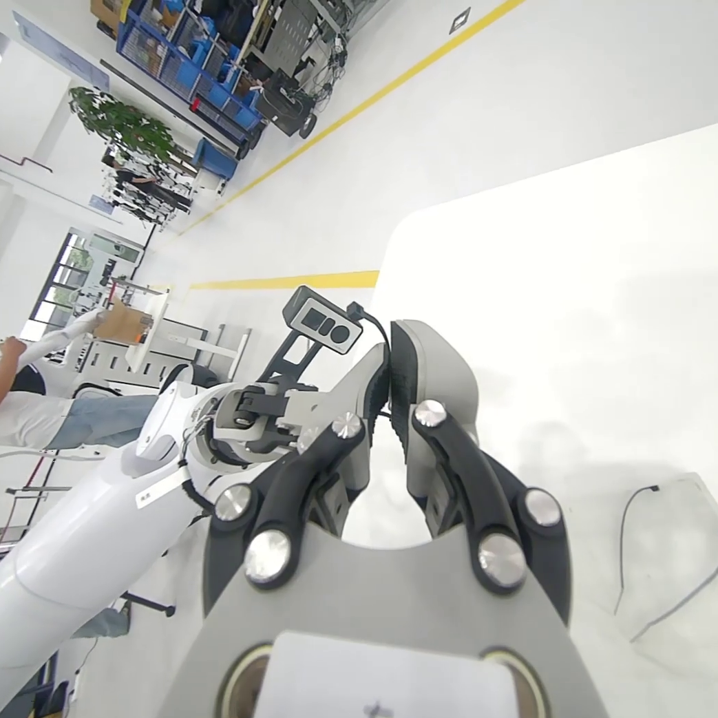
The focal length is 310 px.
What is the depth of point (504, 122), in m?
1.415
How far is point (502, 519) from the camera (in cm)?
6.4
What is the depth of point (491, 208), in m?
0.414
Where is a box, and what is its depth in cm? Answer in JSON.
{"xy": [124, 324], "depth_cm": 217.2}
